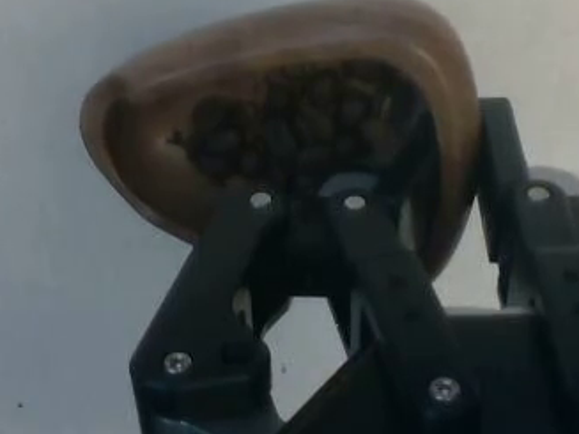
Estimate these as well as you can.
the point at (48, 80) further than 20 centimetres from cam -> yes
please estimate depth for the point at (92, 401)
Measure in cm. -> Roughly 45.3 centimetres from the viewpoint.
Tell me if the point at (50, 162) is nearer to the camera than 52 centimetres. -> yes
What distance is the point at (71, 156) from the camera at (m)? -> I'd estimate 0.390 metres.
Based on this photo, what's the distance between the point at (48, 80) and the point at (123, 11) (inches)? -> About 1.5 inches.
